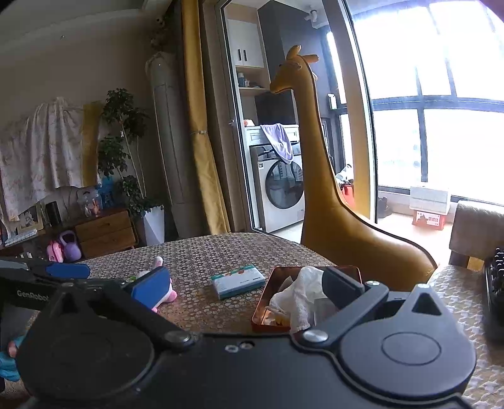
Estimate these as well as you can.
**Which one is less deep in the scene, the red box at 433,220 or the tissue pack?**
the tissue pack

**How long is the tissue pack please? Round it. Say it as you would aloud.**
eleven centimetres

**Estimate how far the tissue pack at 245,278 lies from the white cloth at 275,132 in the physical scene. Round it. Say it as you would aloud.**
one hundred eighty-two centimetres

